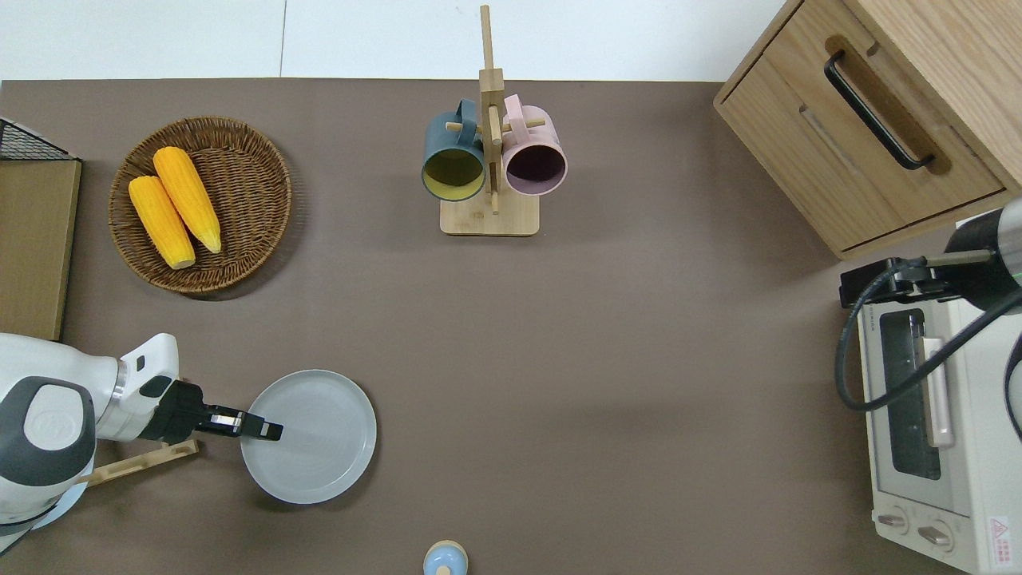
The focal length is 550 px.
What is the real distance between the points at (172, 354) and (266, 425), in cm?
18.1
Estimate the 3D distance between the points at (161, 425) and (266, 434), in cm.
14.2
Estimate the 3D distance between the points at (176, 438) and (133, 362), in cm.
10.6
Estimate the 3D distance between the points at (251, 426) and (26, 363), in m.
0.243
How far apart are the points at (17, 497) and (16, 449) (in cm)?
4.5
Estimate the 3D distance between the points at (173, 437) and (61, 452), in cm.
15.5
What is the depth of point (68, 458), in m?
0.510
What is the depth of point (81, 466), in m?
0.525
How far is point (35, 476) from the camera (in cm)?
48.9
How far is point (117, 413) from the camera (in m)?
0.599
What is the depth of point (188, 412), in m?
0.660
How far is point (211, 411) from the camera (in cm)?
68.2
